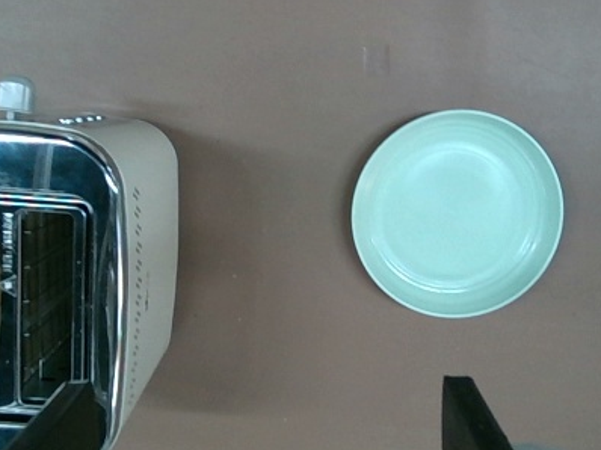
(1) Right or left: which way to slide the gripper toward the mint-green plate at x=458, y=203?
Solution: right
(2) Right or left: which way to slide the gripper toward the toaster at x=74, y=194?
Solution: left
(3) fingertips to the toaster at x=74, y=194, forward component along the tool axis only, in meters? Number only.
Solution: 0.221
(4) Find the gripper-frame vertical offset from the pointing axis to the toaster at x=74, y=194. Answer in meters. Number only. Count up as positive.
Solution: 0.028
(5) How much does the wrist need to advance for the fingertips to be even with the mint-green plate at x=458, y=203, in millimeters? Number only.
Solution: 400
